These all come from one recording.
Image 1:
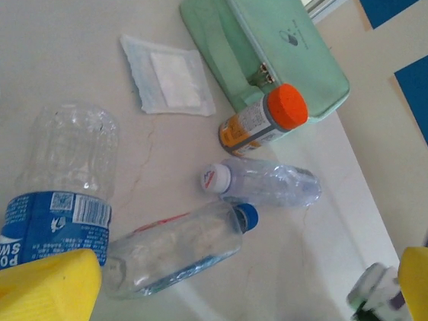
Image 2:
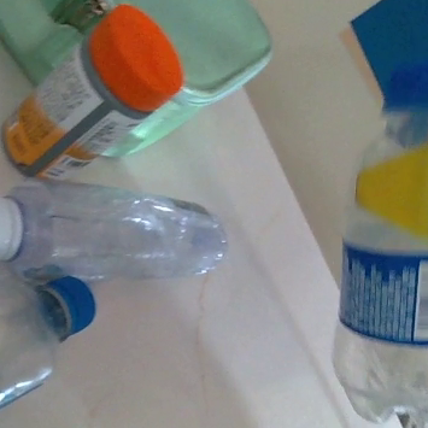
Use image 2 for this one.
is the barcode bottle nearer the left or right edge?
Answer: Right.
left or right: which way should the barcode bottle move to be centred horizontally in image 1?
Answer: Right.
